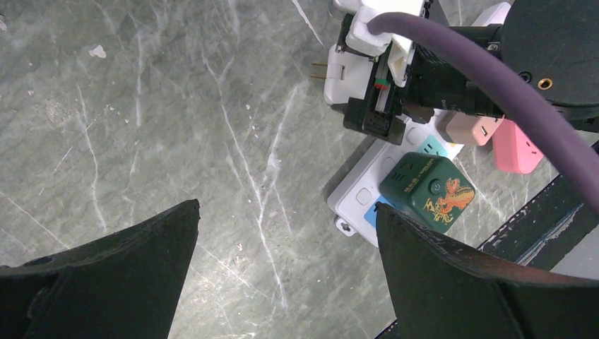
**Question:** Suppose the pink plug seen at <518, 155> is pushed on its right side, camera view. Does it slide toward the power strip seen at <354, 197>?
1: yes
2: no
**Answer:** 1

**Question:** If this photo were rotated 180 degrees, would the power strip seen at <354, 197> end up to the left or right of the pink plug seen at <518, 155>?
1: left
2: right
**Answer:** 2

